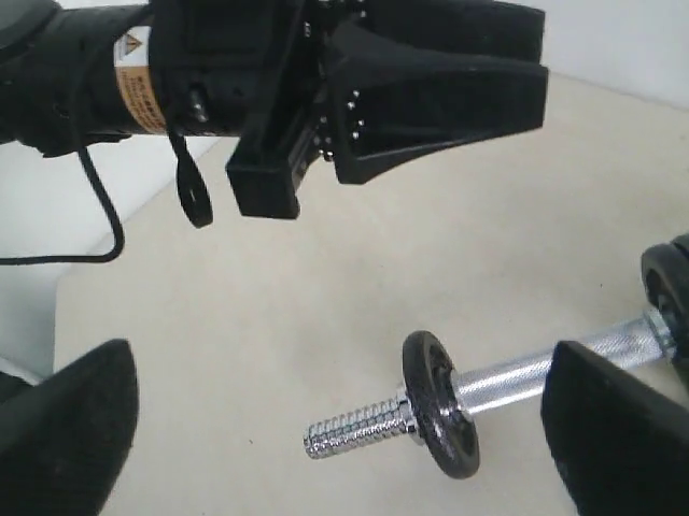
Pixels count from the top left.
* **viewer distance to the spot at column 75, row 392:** 3.7 in
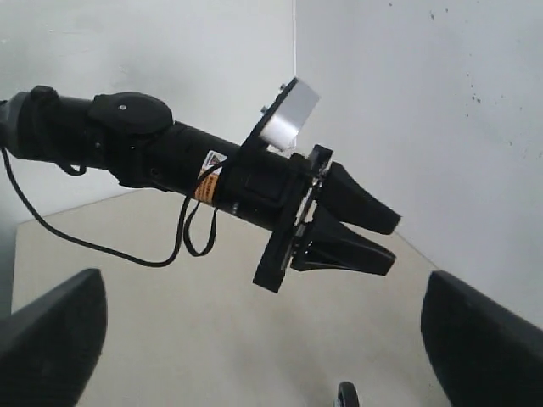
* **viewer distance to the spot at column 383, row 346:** 25.1 in
